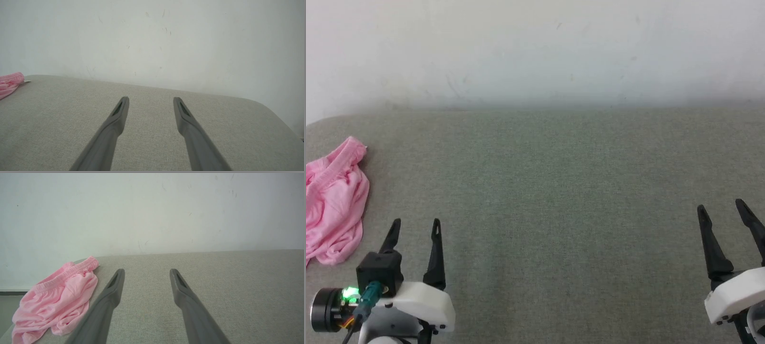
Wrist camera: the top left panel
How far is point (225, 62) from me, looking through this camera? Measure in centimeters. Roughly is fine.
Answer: 49 centimeters.
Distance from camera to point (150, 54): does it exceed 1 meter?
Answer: No.
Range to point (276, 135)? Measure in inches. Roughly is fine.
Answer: 12 inches.
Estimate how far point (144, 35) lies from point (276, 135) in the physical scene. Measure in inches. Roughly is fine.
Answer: 21 inches.
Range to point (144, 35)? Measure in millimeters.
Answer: 487 millimeters.
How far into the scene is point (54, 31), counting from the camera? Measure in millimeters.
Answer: 548 millimeters.
